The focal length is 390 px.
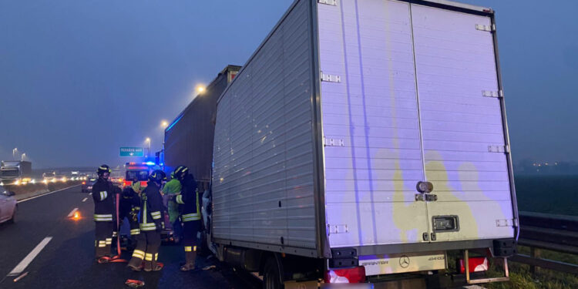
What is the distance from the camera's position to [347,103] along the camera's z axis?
3701 millimetres

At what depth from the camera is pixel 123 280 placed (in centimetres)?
632

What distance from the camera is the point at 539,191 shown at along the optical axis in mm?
40656

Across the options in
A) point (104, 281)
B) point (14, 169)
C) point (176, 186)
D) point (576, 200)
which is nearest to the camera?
point (104, 281)

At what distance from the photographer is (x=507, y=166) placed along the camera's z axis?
13.9 ft

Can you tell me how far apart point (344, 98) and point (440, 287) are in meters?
2.11

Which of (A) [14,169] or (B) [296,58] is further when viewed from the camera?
(A) [14,169]

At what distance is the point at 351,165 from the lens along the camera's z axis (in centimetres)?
356

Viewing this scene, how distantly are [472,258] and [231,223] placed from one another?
345 cm

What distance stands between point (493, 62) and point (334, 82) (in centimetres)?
208

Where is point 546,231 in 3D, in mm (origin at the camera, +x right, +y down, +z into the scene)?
(3556, 1205, 5453)

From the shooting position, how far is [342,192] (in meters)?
3.47

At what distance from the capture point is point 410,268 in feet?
12.3

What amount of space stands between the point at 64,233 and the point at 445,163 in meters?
10.9

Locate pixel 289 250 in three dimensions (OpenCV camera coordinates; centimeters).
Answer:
(0, 106, 394)

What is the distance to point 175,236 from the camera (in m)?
9.67

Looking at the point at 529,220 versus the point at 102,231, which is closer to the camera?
the point at 529,220

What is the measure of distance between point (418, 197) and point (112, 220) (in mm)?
6459

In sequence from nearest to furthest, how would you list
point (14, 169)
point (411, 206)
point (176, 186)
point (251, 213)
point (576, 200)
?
point (411, 206) → point (251, 213) → point (176, 186) → point (576, 200) → point (14, 169)

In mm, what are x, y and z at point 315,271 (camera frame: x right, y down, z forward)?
(265, 1267, 3928)

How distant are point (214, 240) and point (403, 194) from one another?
4312 millimetres

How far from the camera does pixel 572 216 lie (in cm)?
548

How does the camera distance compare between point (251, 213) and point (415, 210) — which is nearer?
point (415, 210)
